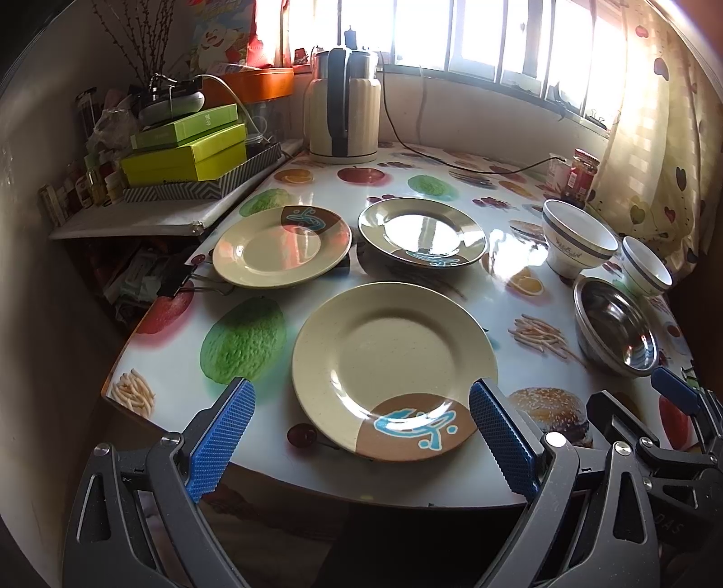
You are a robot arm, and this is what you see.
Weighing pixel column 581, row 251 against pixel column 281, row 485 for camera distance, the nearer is pixel column 281, row 485.
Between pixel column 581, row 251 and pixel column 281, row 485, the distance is 34.5 centimeters.
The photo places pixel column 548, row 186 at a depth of 53.8 centimeters.
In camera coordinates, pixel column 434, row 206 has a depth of 34.2 centimeters.
